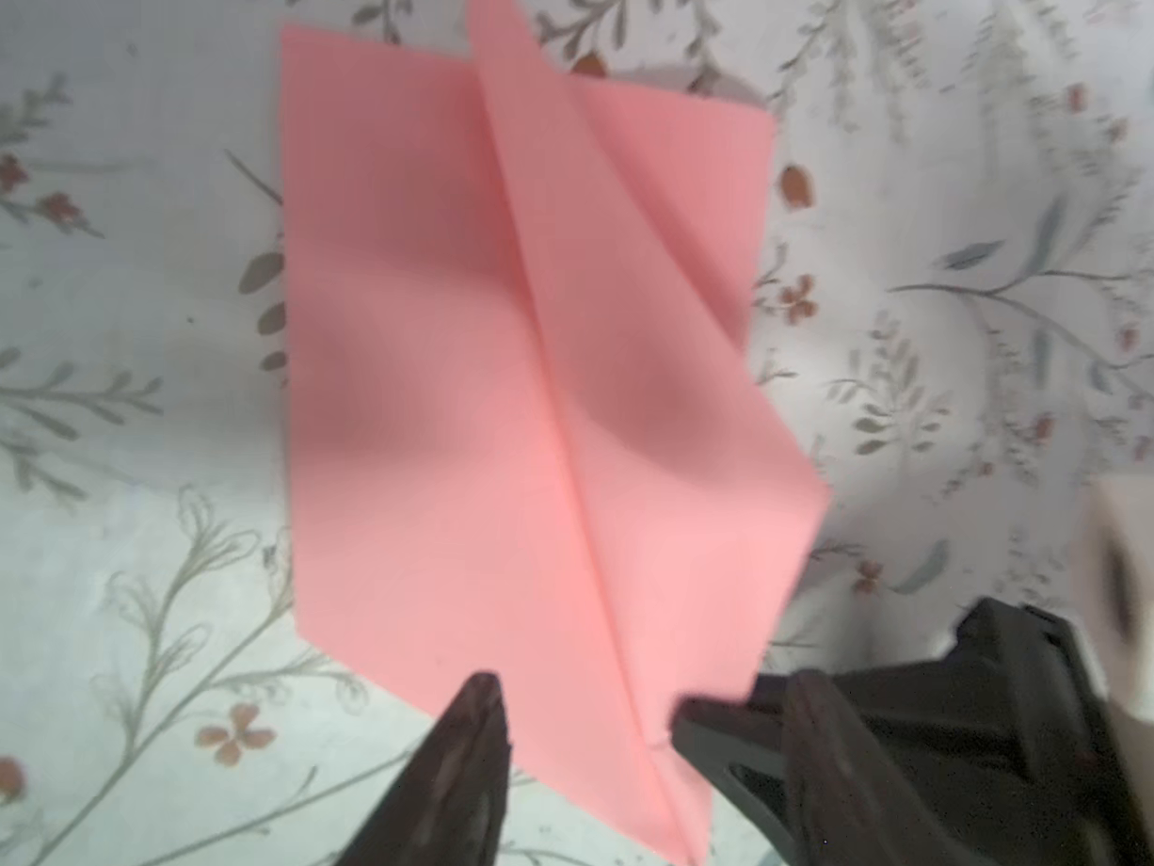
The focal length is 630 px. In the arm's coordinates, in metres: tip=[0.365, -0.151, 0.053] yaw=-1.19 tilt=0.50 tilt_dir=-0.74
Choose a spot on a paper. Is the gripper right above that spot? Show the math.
Paper: pixel (558, 490)
Going straight down, the gripper lands at: (539, 533)
Gap right in the picture ≈ 0.005 m
Gap up in the picture ≈ 0.009 m
Picture right, in the arm's axes = (cos(yaw), sin(yaw)) = (cos(-1.19), sin(-1.19)) = (0.372, -0.928)
Picture up, in the arm's axes = (-sin(yaw), cos(yaw)) = (0.928, 0.372)
Move = gap right · picture right + gap up · picture up = 0.005 · (0.372, -0.928) + 0.009 · (0.928, 0.372) = (0.010, -0.001) m
Goal = tip + move = (0.365, -0.151) + (0.010, -0.001) = (0.375, -0.152) m
Distance to move = √(0.010² + (-0.001)²) = 0.010 m
Lined up (within 0.02 m)? 0.010 < 0.02, so yes
